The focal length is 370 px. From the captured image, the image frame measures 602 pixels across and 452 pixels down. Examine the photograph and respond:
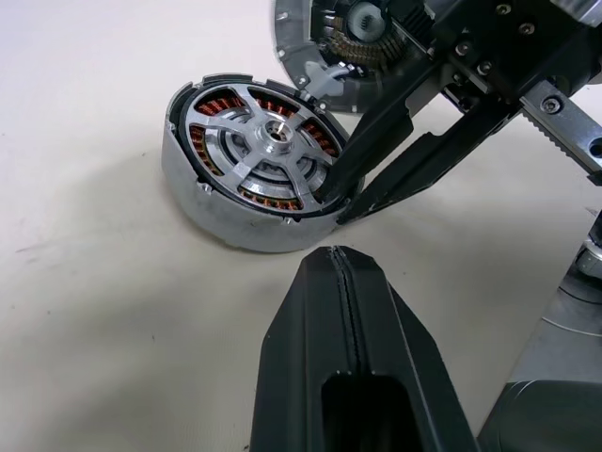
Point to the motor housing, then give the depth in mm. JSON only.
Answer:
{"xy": [215, 202], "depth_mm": 141}

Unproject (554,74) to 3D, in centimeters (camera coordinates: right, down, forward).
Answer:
(8.3, -5.0, 12.0)

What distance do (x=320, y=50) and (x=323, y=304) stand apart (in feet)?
0.424

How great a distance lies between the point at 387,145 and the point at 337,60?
0.149 ft

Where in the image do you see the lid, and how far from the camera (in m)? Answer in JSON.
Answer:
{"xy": [329, 38], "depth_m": 0.155}

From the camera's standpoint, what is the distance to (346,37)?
153mm

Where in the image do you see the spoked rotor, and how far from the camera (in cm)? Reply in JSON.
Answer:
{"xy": [268, 141], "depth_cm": 15.7}

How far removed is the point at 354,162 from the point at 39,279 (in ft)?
0.421

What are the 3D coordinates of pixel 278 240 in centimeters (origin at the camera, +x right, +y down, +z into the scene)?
(-0.9, 0.6, 15.8)

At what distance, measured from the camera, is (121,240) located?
0.157 metres

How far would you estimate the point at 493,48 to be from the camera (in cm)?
12.1

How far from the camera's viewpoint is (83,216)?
0.526 feet

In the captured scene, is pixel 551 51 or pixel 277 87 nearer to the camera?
pixel 551 51

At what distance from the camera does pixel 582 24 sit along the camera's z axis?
0.112 metres

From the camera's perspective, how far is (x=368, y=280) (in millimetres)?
74

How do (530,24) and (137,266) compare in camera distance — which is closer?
(530,24)

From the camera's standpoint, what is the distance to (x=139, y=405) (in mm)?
116

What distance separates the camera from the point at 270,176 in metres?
0.153

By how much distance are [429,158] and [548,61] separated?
47 millimetres
